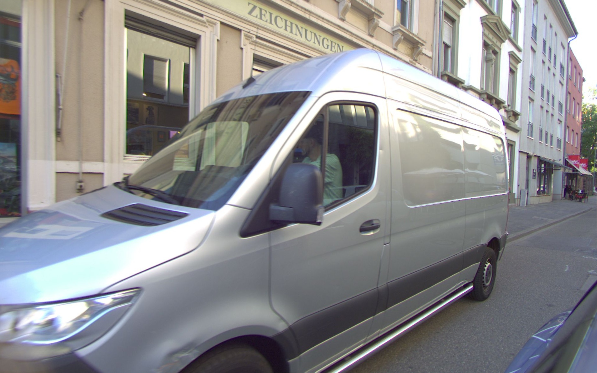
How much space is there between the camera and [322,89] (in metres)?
1.88

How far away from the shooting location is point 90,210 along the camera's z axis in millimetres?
1652

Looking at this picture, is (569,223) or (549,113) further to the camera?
(549,113)

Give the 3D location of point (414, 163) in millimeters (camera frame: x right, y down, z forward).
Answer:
(1023, -159, 2637)

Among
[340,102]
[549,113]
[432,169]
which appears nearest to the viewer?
[340,102]

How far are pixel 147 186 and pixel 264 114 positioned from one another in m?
0.91

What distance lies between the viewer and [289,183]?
1690 millimetres

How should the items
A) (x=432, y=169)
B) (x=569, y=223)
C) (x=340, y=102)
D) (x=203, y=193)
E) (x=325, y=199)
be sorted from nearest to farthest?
(x=203, y=193), (x=340, y=102), (x=325, y=199), (x=432, y=169), (x=569, y=223)

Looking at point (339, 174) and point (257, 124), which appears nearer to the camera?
point (257, 124)

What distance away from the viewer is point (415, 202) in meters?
2.60

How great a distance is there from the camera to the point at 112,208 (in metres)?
1.61

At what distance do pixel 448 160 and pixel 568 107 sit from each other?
32.7 meters

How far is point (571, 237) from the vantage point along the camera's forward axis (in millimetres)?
8913

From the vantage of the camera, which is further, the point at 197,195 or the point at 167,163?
the point at 167,163

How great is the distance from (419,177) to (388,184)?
1.67 feet

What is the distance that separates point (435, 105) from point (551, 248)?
6.75 meters

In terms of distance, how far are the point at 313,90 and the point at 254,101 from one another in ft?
1.25

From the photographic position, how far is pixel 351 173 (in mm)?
2421

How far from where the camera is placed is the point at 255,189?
167 cm

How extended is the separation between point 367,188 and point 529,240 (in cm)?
871

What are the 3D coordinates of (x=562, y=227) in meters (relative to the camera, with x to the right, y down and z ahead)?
(9.50, 1.53, 10.97)

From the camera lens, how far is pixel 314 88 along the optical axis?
1973 millimetres

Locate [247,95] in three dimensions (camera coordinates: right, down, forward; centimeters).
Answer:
(-34, -61, 226)
